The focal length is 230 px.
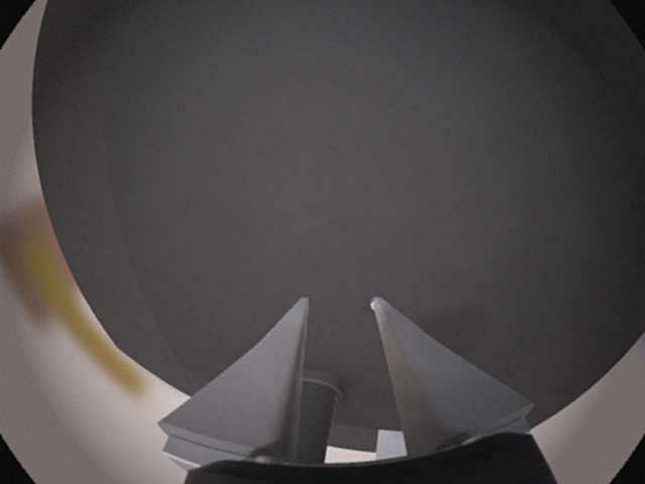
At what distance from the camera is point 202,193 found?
8.61 inches

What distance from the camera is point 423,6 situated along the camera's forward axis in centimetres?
9.9

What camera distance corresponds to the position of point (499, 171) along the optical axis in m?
0.149

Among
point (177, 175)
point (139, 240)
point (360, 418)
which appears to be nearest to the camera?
point (177, 175)

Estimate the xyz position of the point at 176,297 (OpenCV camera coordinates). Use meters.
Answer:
(-0.243, 0.093, 0.329)

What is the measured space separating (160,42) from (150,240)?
263mm

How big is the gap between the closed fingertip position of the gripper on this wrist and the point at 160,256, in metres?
0.306

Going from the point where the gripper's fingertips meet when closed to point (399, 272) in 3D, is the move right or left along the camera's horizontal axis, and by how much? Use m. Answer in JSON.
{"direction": "right", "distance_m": 0.066}

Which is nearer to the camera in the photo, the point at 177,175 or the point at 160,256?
the point at 177,175

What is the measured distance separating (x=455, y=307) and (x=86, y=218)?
2.710 metres

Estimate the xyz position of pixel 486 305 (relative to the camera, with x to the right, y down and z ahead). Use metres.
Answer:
(0.187, 0.072, 0.214)

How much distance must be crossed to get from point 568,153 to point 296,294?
327 millimetres

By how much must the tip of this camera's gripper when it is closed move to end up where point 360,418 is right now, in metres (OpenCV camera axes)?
(0.080, 0.387, 0.325)

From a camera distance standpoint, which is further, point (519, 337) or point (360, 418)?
point (360, 418)

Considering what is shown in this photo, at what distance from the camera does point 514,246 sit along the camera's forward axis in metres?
0.175

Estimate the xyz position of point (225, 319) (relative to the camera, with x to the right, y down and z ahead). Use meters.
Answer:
(-0.147, 0.117, 0.320)

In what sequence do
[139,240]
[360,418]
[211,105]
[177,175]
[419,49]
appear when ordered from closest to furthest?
[419,49] → [211,105] → [177,175] → [139,240] → [360,418]

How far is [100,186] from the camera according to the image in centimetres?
115.4

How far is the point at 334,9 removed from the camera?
0.115 metres

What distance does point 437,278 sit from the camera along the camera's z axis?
211 mm

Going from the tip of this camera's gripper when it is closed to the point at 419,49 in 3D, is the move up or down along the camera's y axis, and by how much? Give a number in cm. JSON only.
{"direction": "up", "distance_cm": 17.0}

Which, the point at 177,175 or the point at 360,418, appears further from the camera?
the point at 360,418

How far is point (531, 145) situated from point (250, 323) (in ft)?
1.269

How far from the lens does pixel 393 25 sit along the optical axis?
114mm

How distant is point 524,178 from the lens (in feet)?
0.474

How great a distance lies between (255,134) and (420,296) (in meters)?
0.224

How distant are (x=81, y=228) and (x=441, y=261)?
3005 mm
